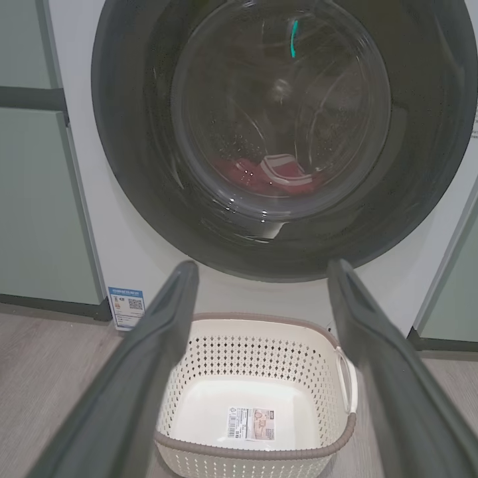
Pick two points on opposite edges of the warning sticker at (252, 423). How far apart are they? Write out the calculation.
Real size ≈ 8.7 cm
Opposite edges: (227, 422), (274, 425)
Apparent size = √((274 - 227)² + (425 - 422)²) = 47 px
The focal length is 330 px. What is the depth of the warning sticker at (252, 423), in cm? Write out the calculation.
Distance = focal length × real size / apparent size = 330 × 8.7 / 47 = 61.1 cm
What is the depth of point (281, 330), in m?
0.624
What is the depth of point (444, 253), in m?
0.574
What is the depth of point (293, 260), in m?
0.546
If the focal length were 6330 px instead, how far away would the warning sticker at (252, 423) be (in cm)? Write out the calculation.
Distance = focal length × real size / apparent size = 6330 × 8.7 / 47 = 1171.7 cm
